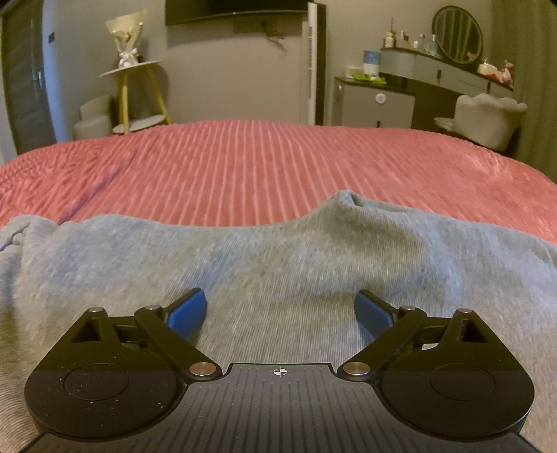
Measured from the camera, pixel (x=141, y=288) is 137 mm away.
The photo places the ribbed red-pink bed cover at (x=265, y=167) at a depth of 316 mm.
From where the picture was taken, pixel (x=281, y=21) is about 1283 mm away.
The distance between the lens and pixel (x=380, y=228) is 157 mm.
Of pixel (x=182, y=176) and pixel (x=323, y=437), the one with the larger depth is pixel (x=182, y=176).
The depth of pixel (x=467, y=120) is 1019 mm.
The straight-line distance between pixel (x=182, y=176) and pixel (x=141, y=288) is 199 mm.
